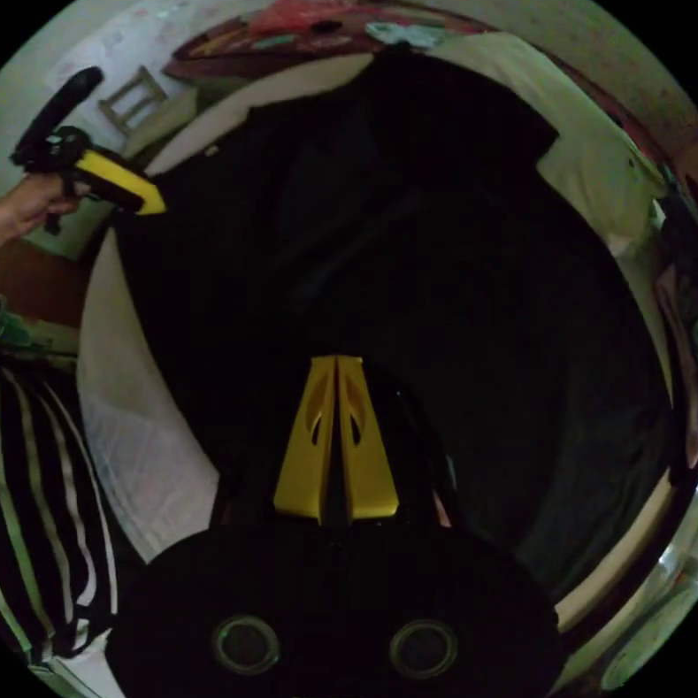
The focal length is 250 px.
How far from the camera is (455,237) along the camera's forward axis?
0.802ft

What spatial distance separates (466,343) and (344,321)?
121mm

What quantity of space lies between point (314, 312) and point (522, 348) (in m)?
0.216

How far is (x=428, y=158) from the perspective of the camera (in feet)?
0.861

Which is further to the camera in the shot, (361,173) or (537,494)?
(361,173)

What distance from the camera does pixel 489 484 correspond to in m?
0.204

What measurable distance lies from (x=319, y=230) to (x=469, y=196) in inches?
7.23

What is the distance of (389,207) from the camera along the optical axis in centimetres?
25.4

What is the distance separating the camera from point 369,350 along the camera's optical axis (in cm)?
23.3

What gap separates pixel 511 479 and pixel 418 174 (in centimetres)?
35.7

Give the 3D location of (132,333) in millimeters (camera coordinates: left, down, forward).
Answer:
(291, -26, 259)

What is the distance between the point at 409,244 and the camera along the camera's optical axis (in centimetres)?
24.6

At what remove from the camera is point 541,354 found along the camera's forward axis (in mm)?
220

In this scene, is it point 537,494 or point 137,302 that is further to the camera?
point 137,302

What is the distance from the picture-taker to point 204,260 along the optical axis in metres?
0.259

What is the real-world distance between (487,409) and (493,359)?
4.8 cm

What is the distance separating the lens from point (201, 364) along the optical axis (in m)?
0.244

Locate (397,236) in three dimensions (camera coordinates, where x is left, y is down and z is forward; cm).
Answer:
(-5.2, -11.9, 24.8)

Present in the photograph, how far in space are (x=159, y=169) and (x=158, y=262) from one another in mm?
260

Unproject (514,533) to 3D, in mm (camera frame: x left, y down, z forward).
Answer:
(-185, 195, 192)
